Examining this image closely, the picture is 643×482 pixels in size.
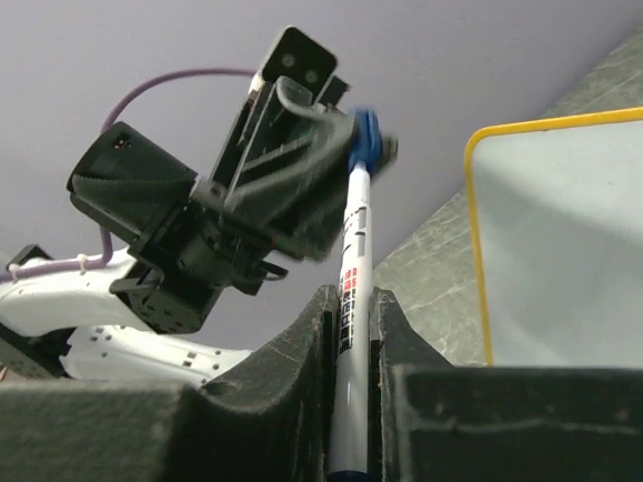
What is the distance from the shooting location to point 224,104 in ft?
2.258

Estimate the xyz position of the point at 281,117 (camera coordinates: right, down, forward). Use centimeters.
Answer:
(-2.1, -6.9, 27.1)

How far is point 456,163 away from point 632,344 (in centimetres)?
57.0

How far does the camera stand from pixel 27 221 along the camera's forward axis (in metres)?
0.714

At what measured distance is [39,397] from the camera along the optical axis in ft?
0.124

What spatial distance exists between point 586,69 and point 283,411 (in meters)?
0.870

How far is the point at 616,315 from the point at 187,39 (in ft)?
2.009

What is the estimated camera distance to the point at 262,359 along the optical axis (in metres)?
0.095

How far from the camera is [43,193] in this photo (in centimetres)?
70.3

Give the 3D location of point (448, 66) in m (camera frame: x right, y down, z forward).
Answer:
(0.192, -0.265, 0.710)

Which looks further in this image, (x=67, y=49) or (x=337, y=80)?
(x=67, y=49)

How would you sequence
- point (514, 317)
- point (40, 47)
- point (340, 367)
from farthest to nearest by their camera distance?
point (40, 47)
point (514, 317)
point (340, 367)

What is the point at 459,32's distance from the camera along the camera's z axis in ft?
2.277

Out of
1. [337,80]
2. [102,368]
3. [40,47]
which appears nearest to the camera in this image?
[337,80]

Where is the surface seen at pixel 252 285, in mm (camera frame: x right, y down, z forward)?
(-48, 32, 354)

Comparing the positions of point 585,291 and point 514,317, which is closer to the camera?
point 585,291

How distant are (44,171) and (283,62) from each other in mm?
507

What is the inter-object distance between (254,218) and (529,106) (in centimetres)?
66.1

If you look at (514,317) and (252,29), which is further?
(252,29)

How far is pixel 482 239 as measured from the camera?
322mm

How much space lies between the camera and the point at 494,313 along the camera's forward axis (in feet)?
1.056

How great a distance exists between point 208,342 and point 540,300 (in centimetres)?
65.4

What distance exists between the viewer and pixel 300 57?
32.4 cm
